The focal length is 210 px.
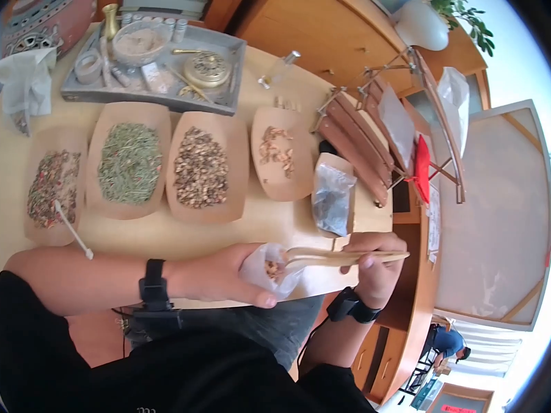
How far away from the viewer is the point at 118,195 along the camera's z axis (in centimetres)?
23.2

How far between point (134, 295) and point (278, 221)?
272 millimetres

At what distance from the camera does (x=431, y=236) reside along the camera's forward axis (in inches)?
28.04

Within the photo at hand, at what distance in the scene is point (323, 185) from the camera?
1.412 ft

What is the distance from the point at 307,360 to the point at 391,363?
2.204 feet

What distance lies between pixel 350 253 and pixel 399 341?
83.4 cm

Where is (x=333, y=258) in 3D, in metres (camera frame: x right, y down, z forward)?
(0.070, 0.061, 0.241)

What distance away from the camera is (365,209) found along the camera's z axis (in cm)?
53.0

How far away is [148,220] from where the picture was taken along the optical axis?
0.246 meters

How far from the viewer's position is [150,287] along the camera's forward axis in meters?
0.209

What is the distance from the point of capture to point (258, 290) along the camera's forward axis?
236 mm

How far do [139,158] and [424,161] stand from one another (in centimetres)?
58.0

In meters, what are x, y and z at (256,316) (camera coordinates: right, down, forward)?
(-0.046, 0.291, 0.506)

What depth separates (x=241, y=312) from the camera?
1.630ft

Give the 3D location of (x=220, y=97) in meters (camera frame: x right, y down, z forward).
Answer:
(-0.091, -0.189, 0.320)

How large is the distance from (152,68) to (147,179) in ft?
0.628

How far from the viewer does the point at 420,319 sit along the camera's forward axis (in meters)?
0.691

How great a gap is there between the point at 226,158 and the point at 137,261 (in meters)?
0.207
